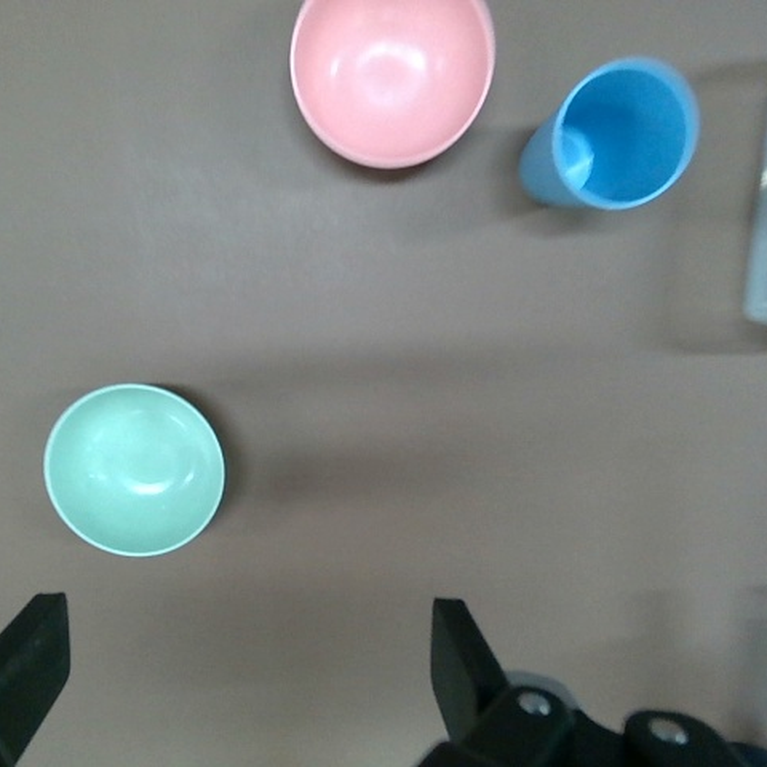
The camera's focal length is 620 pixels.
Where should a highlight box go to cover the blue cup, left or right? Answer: right
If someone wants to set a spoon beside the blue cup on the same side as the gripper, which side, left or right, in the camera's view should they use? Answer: left
